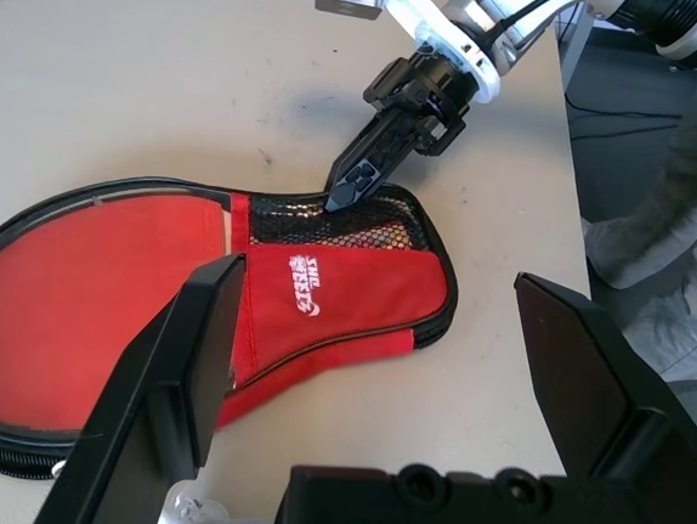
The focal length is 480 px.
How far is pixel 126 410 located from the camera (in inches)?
2.81

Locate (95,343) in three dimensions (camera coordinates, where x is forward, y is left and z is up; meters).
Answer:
(0.250, 0.133, -0.043)

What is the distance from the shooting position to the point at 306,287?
0.870 feet

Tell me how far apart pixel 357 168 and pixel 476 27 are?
0.364 feet

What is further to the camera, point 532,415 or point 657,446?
point 532,415

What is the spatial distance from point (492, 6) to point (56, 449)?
0.33 m

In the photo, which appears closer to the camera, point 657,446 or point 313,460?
point 657,446

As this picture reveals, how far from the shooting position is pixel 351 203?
0.30 meters

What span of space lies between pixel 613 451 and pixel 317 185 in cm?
27.2

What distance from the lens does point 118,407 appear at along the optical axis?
0.07m

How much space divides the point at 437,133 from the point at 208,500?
9.54 inches

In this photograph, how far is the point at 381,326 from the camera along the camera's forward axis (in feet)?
0.84

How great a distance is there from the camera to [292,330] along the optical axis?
0.25m

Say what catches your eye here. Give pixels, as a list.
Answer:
- black mesh pocket (341, 221)

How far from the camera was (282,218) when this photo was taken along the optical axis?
30.3 centimetres

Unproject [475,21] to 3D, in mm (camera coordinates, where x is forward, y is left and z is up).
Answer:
(286, -76, 144)

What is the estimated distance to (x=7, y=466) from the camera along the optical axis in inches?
8.56
